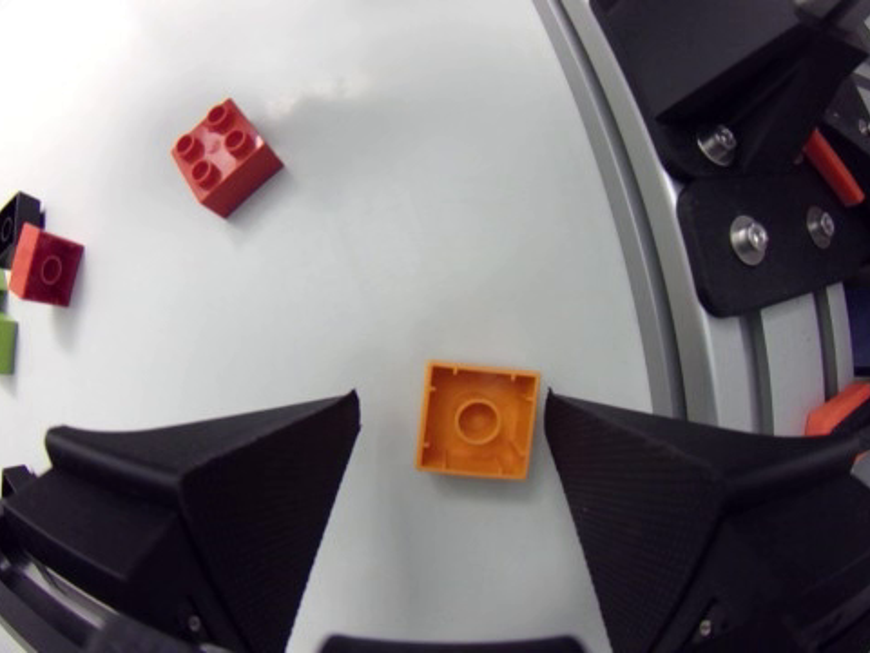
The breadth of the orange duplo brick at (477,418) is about 3.2 centimetres.
